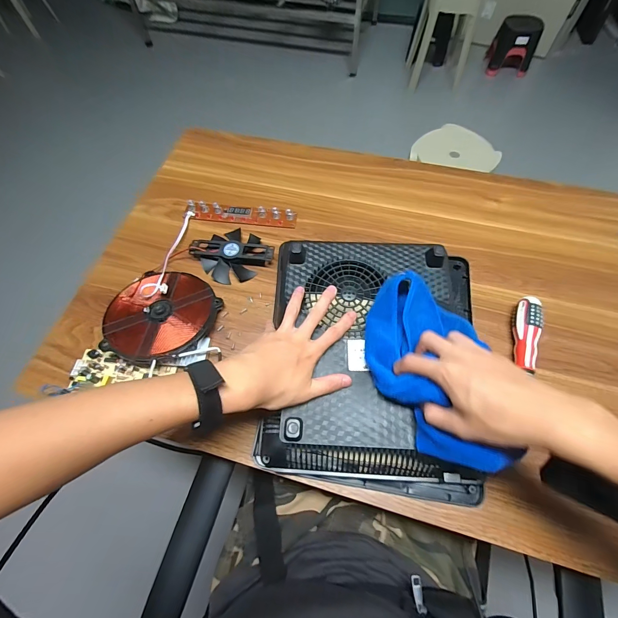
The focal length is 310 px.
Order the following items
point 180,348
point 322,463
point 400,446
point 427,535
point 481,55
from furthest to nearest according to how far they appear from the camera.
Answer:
point 481,55 > point 427,535 > point 180,348 > point 322,463 > point 400,446

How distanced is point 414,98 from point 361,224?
86.04 inches

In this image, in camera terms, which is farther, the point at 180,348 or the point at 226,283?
the point at 226,283

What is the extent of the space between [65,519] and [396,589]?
0.403 meters

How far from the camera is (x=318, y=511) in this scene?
470 mm

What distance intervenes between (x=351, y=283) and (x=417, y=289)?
94 mm

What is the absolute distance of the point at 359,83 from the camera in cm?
213.6

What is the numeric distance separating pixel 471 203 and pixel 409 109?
6.887 ft

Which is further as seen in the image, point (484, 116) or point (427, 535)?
point (484, 116)

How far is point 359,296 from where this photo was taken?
435 mm

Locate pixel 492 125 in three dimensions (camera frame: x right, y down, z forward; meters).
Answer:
(1.217, -1.217, 2.087)

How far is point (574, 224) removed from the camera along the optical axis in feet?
1.835

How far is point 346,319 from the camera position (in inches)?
16.00

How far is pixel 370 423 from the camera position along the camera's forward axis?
36.1 cm

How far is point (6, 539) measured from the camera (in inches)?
11.41

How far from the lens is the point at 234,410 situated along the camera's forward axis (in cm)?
30.3

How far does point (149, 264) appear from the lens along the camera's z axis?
0.558m

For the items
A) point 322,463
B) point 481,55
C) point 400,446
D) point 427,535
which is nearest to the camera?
point 400,446

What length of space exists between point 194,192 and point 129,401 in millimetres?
447

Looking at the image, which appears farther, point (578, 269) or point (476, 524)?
point (578, 269)

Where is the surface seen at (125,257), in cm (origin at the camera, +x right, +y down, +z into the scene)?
(-31.4, -8.9, 54.0)

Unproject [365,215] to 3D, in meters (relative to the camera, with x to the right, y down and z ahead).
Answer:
(0.103, -0.170, 0.574)

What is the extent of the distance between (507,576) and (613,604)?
0.180 meters
